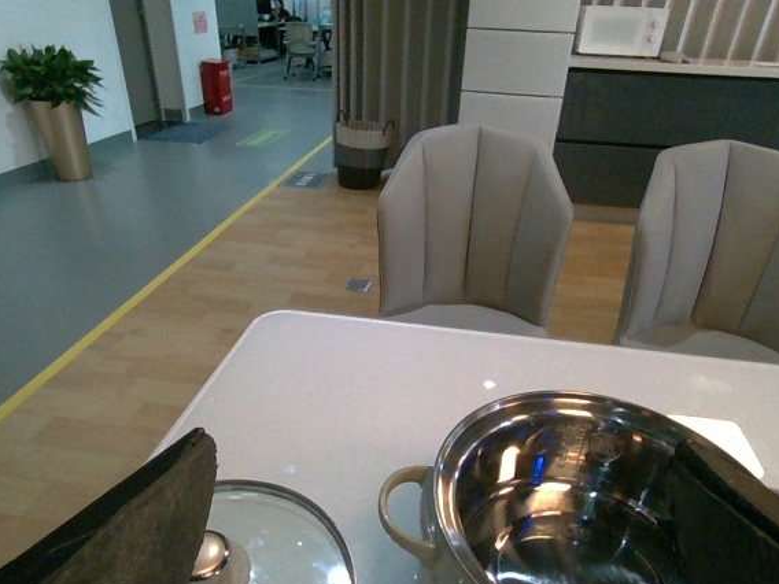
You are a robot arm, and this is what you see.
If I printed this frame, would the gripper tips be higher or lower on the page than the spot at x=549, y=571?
higher
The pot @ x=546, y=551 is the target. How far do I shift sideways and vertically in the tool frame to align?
12.2 cm to the right; 31.0 cm down
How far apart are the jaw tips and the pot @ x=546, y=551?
approximately 40.1 cm
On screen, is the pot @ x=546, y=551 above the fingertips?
no
